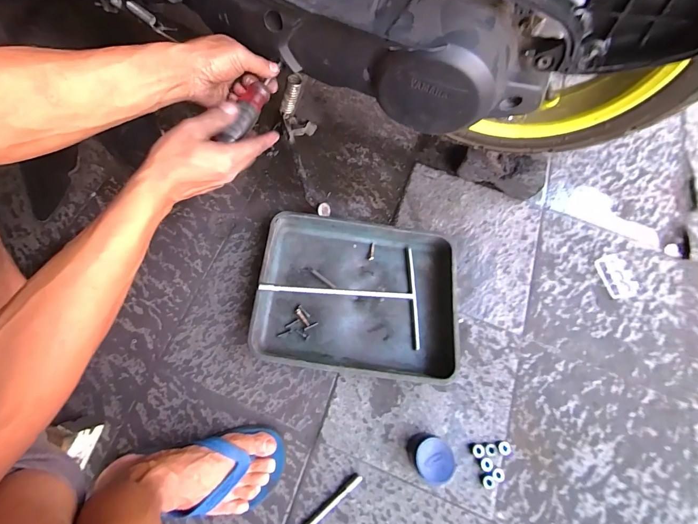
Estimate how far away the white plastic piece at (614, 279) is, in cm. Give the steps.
Opposite edges: (604, 254), (628, 299)
True size ~ 10.1 cm
Apparent size = sqrt((628 - 604)**2 + (299 - 254)**2) = 51 px
Focal length ~ 340 px
Distance = focal length * true size / apparent size = 340 * 10.1 / 51 = 67.3 cm
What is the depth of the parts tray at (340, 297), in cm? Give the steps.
Opposite edges: (257, 285), (456, 315)
True size ~ 37.1 cm
Apparent size = sqrt((456 - 257)**2 + (315 - 285)**2) = 201 px
Distance = focal length * true size / apparent size = 340 * 37.1 / 201 = 62.8 cm
